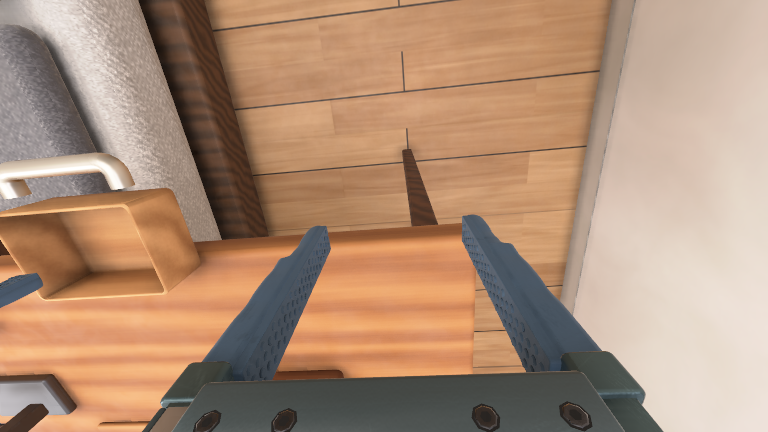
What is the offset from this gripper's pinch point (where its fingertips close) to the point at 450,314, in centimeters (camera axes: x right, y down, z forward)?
(6.9, 10.2, 14.4)

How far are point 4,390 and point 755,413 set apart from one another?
4.217 ft

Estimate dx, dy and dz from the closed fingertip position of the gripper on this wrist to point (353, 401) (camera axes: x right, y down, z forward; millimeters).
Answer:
(-12, 26, -114)

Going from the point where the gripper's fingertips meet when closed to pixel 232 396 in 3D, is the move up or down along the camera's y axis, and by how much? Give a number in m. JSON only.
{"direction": "down", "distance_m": 0.027}

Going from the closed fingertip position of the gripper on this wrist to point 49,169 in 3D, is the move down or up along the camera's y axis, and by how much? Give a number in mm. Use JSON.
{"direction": "up", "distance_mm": 48}

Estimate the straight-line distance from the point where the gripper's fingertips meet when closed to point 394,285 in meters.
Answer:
0.147

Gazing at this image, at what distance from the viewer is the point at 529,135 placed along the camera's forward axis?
0.974m

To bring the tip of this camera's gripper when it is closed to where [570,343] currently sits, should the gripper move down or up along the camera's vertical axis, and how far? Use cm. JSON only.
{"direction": "down", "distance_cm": 2.3}

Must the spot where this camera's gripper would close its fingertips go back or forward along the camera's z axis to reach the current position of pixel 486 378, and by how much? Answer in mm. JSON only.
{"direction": "back", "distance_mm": 112}

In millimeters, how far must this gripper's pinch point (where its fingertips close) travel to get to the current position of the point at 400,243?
116

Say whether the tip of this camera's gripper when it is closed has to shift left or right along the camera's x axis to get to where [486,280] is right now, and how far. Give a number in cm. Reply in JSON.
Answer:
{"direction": "right", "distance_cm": 3.9}

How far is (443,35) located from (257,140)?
2.416 ft

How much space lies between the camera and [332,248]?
0.287 meters

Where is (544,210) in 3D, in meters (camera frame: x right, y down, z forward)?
(0.630, -0.022, 1.075)

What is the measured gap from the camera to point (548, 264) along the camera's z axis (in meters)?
1.164

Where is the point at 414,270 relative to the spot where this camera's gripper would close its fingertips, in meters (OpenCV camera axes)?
(0.026, 0.048, 0.124)

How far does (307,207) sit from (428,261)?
2.956 feet

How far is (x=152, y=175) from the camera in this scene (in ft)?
2.319

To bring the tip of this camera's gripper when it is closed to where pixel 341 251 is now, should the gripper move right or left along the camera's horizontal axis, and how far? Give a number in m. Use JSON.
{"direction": "left", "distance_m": 0.051}

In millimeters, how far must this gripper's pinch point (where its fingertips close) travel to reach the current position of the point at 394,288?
150
